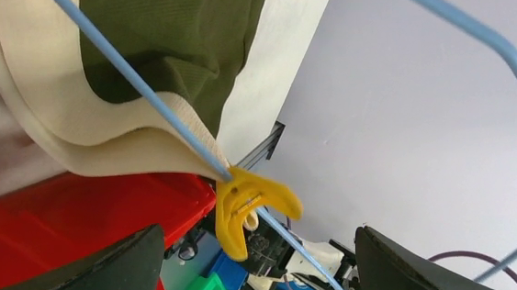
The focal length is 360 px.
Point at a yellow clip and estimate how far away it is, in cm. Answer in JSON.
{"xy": [249, 191], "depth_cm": 14.9}
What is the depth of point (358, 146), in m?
0.739
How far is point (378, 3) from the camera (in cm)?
61.0
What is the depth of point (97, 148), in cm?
16.4
